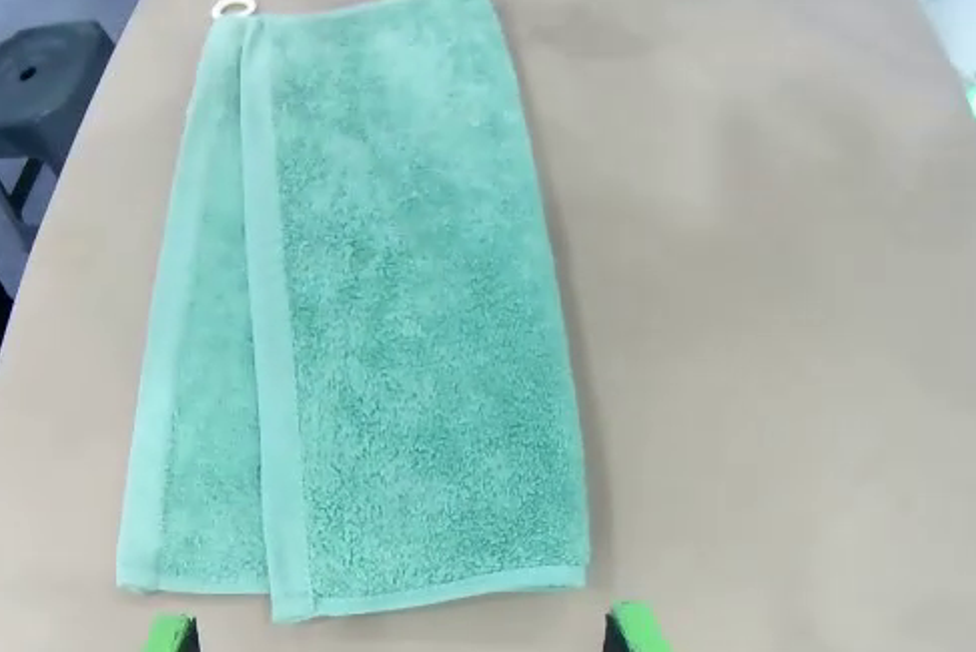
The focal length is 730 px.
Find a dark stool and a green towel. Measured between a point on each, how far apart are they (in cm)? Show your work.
Dark stool: pixel (25, 105), depth ≈ 103.2 cm
Green towel: pixel (357, 444), depth ≈ 31.1 cm
Offset across the image ≈ 83.1 cm
Depth offset = 103.2 - 31.1 = 72.1 cm
Straight-line distance = √(offset across the image² + depth offset²) = √(83.1² + 72.1²) = 110.0 cm
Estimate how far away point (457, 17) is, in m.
0.395
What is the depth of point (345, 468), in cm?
30.8
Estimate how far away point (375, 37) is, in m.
0.395
